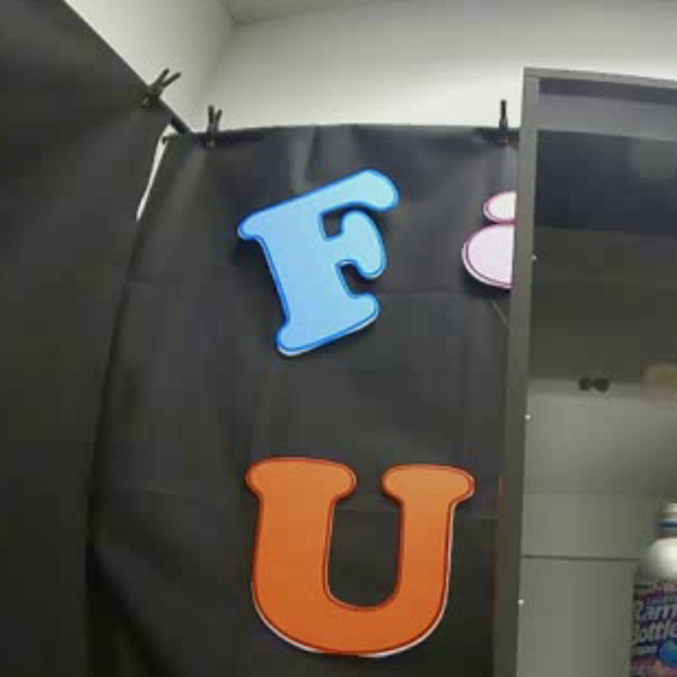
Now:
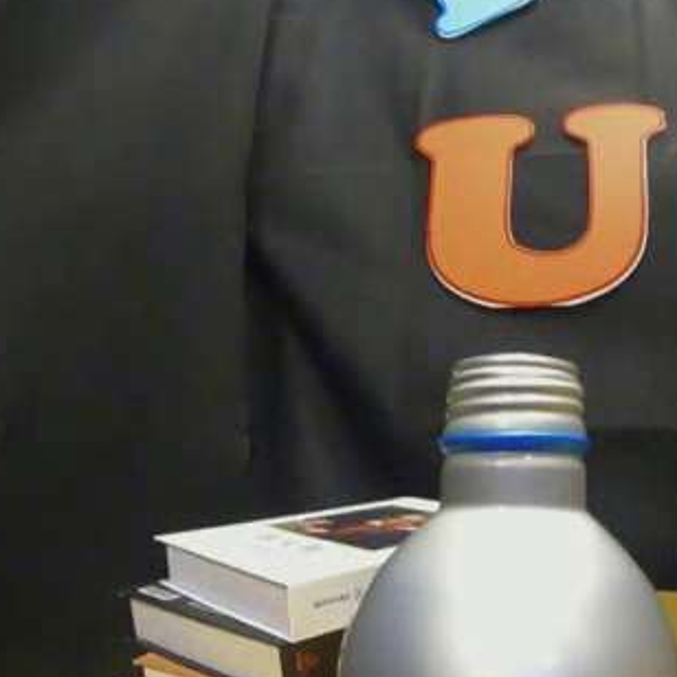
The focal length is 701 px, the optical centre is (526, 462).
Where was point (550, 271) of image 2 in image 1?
[360, 624]
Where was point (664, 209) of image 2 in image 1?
[463, 578]
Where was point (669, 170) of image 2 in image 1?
[472, 536]
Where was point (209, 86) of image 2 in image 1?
[64, 377]
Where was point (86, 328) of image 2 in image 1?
out of view
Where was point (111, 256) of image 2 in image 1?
out of view
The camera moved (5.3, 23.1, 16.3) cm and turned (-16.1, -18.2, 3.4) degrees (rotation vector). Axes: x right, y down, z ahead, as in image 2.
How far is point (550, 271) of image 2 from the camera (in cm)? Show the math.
Match in image 1: (360, 624)
Lens distortion: too large to triangulate
Estimated depth ≈ 77.3 cm
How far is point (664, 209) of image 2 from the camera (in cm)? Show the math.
Match in image 1: (463, 578)
Lens distortion: too large to triangulate
Estimated depth ≈ 73.5 cm
